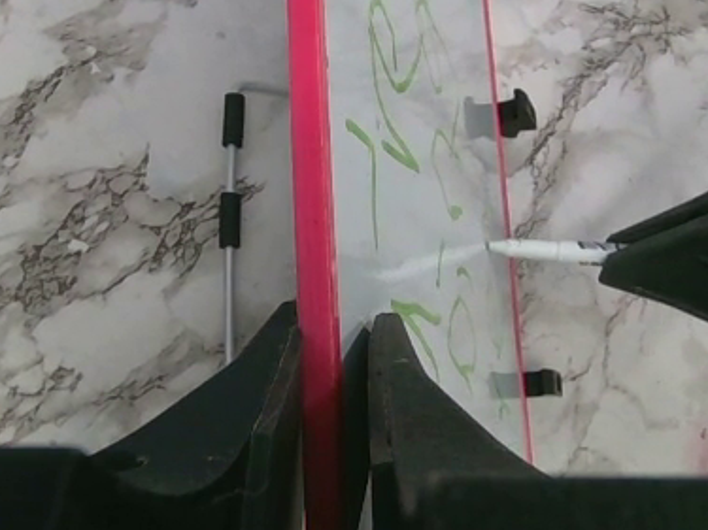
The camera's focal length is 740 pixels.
Prompt: How far does the camera sit from the spot at column 378, row 217? Roughly is fine. Don't use digits.
Response: sixteen centimetres

Prompt: Find the depth of the spot at column 578, row 193. Roughly is fine. Don't use digits.
Response: forty-four centimetres

Prompt: Estimate the distance between the camera and the spot at column 350, row 347. Roughly is fine. Don't use digits.
Response: thirteen centimetres

Prompt: Looking at this photo, what's the depth of the spot at column 652, row 287? Roughly is fine. Don't use digits.
Response: twenty-nine centimetres

Prompt: Estimate how far from the lens the spot at column 414, row 119 is. Roughly is fine. Don't use digits.
Response: twenty-one centimetres

Prompt: Work out how far the spot at column 172, row 283 is from the camera's viewpoint. Roughly is fine. Don't use digits.
Response: thirty-four centimetres

Prompt: Distance of the spot at column 380, row 6 from camera < 8.5 centimetres? Reply YES or NO.
Response: NO

Prompt: Measure the spot at column 350, row 347 to the spot at column 378, row 217, straight line. Roughly is fine. Don't use digits.
Response: four centimetres

